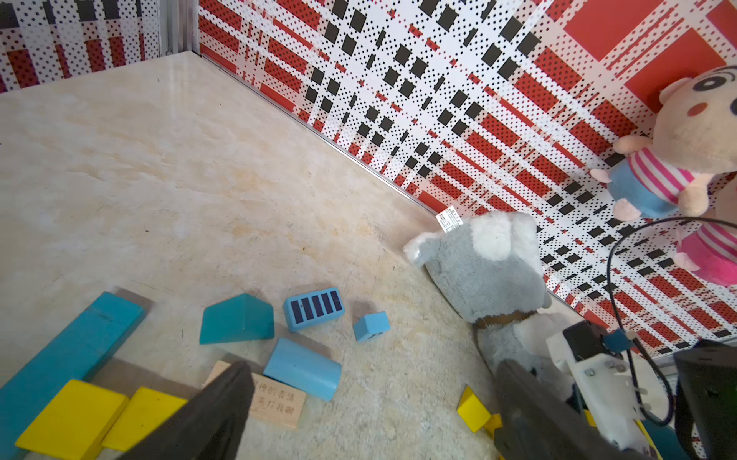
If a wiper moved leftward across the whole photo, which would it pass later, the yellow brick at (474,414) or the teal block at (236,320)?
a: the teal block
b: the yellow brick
a
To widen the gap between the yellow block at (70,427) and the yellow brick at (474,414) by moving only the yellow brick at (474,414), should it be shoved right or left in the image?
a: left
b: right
b
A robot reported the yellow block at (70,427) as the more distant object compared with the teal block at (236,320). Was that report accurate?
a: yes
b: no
b
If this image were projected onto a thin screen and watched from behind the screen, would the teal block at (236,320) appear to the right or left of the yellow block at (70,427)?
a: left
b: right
a
